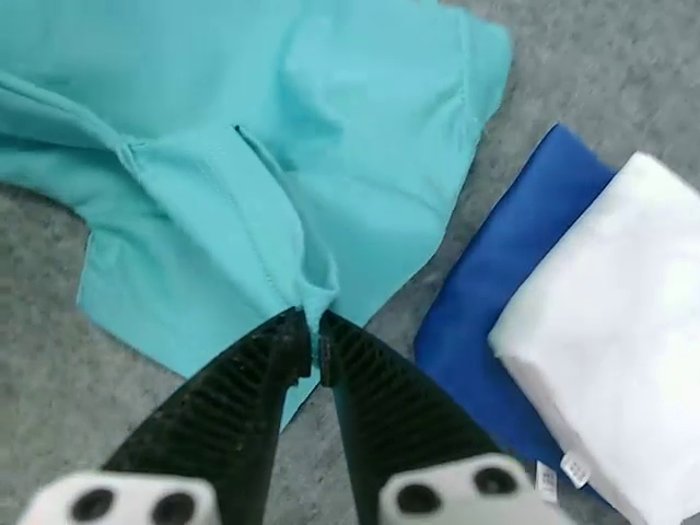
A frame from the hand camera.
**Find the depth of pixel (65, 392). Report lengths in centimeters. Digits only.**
22.4

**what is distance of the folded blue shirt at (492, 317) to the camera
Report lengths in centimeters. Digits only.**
24.3

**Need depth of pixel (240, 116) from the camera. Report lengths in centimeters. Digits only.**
21.7

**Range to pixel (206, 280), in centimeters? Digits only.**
21.7

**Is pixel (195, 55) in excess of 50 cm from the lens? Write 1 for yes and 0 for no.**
0

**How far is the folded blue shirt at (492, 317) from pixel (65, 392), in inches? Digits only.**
7.9

